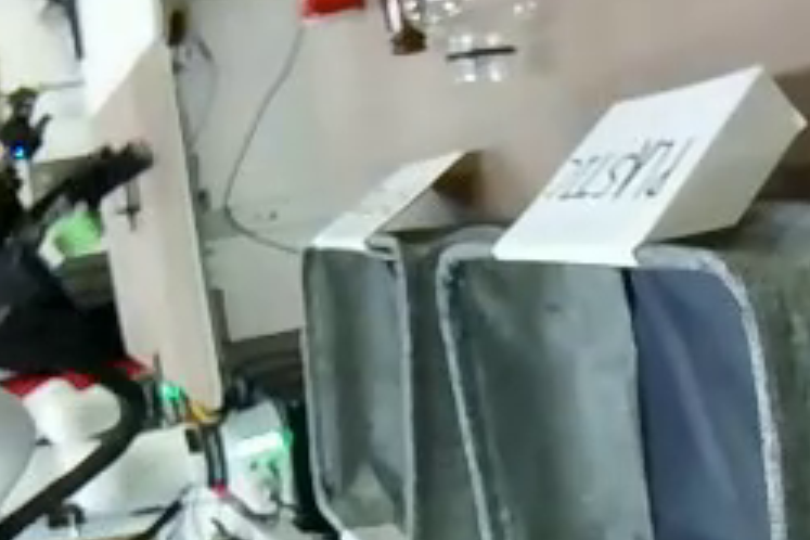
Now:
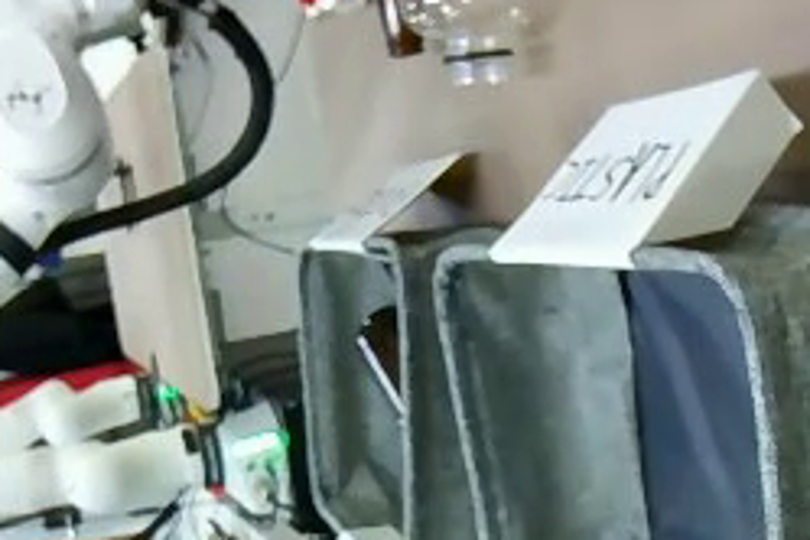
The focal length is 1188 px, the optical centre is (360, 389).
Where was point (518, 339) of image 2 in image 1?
[521, 338]
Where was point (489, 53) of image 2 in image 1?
[492, 50]
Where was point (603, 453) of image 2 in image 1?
[606, 452]
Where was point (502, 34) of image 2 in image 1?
[505, 31]
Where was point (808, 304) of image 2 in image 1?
out of view
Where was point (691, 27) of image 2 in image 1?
[694, 24]
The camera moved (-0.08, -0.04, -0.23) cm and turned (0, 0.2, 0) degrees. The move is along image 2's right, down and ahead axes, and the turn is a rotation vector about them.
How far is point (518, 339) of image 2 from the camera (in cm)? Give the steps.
Match in image 1: (521, 338)
Lens distortion: small
Without the rotation = (521, 338) rotated by (0, -0.2, 0) degrees = (517, 338)
Parallax in x = 517 - 518 = -1 px, too small to triangulate
Estimated depth ≈ 64.6 cm
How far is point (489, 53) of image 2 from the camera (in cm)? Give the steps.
Match in image 1: (492, 50)
Lens distortion: too large to triangulate
Estimated depth ≈ 72.9 cm
